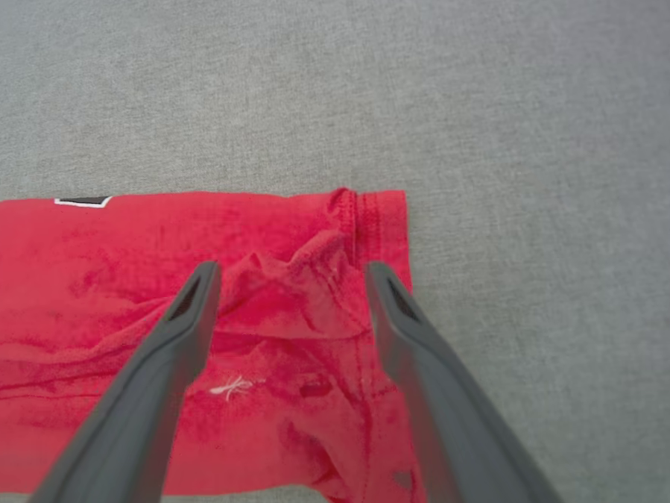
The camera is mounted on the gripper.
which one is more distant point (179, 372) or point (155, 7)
point (155, 7)
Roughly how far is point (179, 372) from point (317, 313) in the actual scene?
3.4 inches
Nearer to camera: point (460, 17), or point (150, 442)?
point (150, 442)
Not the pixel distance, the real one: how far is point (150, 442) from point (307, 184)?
5.5 inches
